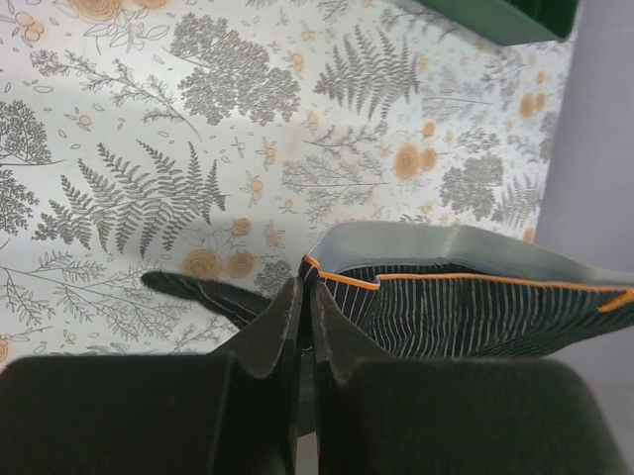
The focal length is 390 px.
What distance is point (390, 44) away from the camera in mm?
442

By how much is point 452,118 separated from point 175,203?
385 mm

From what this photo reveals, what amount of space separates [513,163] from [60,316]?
654 mm

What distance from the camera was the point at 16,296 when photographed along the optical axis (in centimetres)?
29.7

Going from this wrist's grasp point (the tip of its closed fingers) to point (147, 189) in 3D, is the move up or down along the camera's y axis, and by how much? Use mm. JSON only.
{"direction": "up", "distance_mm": 62}

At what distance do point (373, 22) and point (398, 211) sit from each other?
0.224 m

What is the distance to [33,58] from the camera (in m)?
0.272

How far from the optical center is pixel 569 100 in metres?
0.700

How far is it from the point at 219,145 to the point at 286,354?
31.1 centimetres

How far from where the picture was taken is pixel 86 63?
0.289 metres

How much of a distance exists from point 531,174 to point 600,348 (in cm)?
33.9

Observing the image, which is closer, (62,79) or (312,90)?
(62,79)

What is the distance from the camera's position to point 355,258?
0.261 metres

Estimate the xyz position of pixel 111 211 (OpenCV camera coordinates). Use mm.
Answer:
(-164, -25, 321)

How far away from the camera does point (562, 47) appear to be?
2.098ft

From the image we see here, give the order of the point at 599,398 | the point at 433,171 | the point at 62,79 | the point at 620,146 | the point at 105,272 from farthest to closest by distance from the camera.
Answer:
1. the point at 599,398
2. the point at 620,146
3. the point at 433,171
4. the point at 105,272
5. the point at 62,79

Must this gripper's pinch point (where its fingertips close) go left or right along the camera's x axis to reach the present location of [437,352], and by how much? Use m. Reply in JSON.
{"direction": "right", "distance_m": 0.070}

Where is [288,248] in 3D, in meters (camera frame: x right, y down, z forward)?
(-0.022, 0.009, 0.427)

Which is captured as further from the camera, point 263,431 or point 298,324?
point 298,324

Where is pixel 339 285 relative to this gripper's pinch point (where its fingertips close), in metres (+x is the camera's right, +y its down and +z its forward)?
(0.013, 0.000, 0.007)

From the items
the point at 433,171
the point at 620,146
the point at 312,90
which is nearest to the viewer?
the point at 312,90

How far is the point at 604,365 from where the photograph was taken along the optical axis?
0.683m

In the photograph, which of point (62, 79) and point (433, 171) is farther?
point (433, 171)

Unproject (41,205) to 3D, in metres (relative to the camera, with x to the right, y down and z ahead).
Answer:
(-0.204, -0.027, 0.293)

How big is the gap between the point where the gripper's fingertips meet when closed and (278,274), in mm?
280

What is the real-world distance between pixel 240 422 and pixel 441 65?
0.547 meters

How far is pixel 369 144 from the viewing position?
1.498ft
